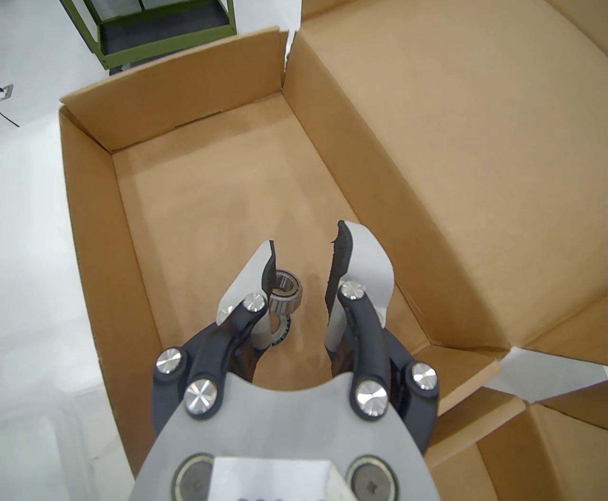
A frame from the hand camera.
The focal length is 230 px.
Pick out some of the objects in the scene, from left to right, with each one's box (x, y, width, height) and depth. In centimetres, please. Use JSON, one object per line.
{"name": "green metal cart", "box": [60, 0, 177, 70], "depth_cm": 98.9}
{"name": "brown cardboard box", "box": [60, 29, 439, 443], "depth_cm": 22.4}
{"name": "metal bearing ring", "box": [271, 315, 20, 31], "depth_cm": 16.6}
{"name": "brown cardboard box", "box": [285, 0, 323, 364], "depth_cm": 14.8}

